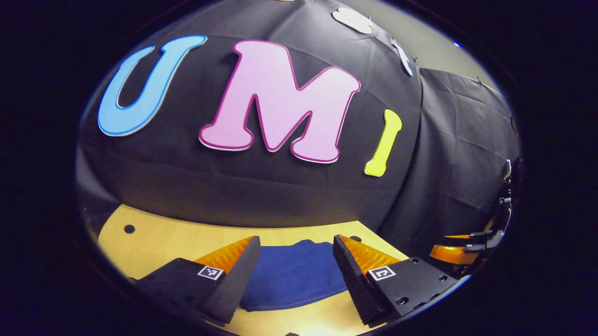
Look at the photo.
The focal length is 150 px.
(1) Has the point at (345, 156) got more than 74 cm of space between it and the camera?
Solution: No
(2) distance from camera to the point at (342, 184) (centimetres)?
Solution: About 51.5 cm
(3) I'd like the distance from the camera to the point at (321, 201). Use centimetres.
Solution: About 52.8 cm
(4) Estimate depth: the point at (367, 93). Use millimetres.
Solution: About 403 mm
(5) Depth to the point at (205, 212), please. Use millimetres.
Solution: About 410 mm
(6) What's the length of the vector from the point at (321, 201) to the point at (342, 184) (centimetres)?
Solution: About 10.4 cm
